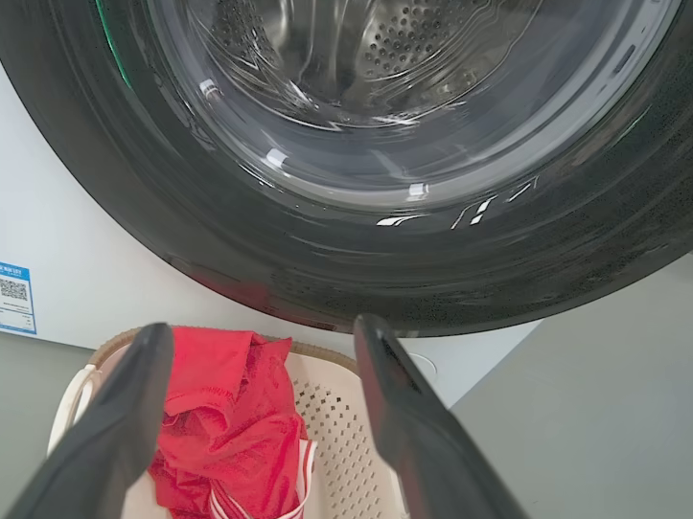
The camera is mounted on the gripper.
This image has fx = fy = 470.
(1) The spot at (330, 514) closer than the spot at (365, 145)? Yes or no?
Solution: No
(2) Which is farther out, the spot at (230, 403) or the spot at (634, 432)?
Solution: spot at (634, 432)
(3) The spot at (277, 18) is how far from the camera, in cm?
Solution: 29.4
